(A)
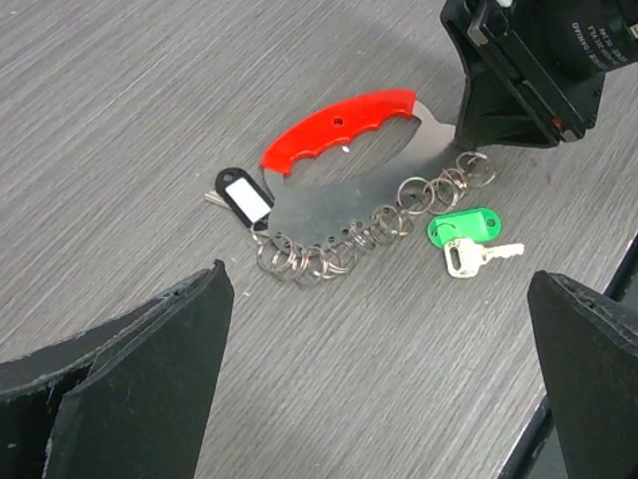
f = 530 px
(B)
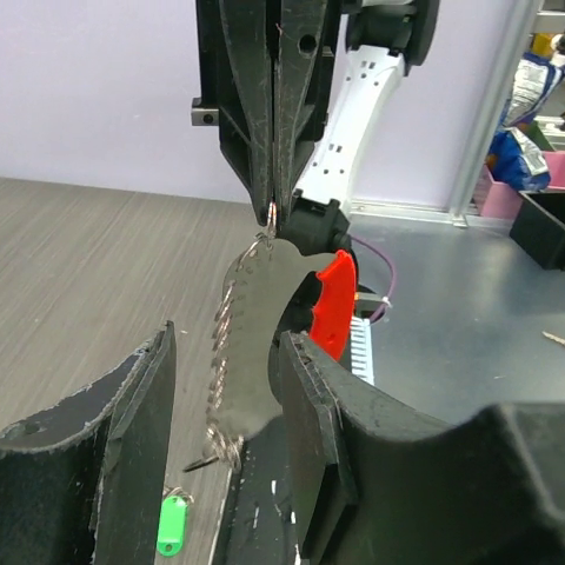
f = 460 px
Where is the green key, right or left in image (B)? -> left
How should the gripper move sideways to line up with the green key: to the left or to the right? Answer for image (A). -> right
